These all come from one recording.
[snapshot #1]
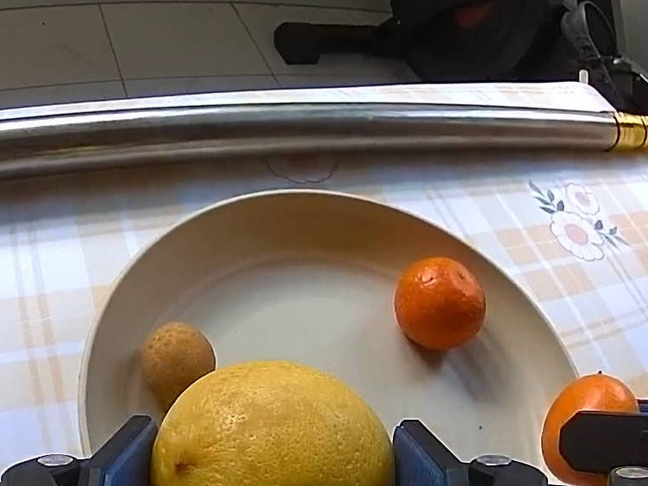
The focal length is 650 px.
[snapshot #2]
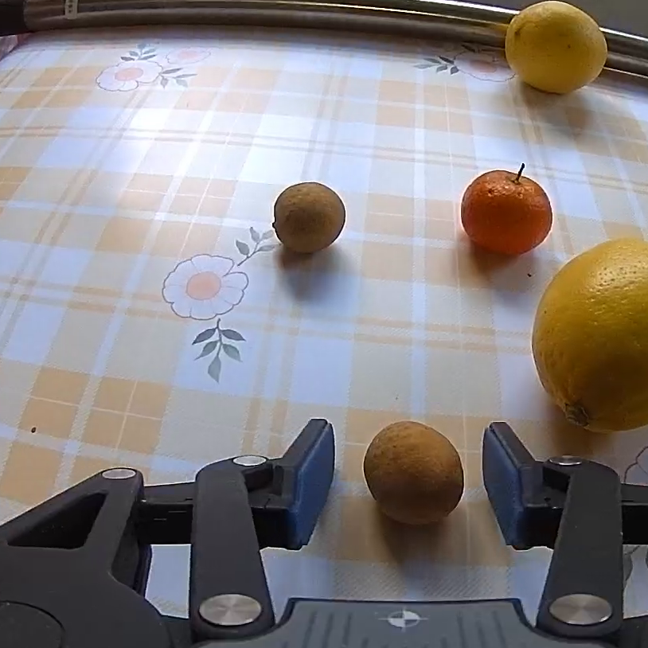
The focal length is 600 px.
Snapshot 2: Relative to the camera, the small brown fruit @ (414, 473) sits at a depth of 147mm.
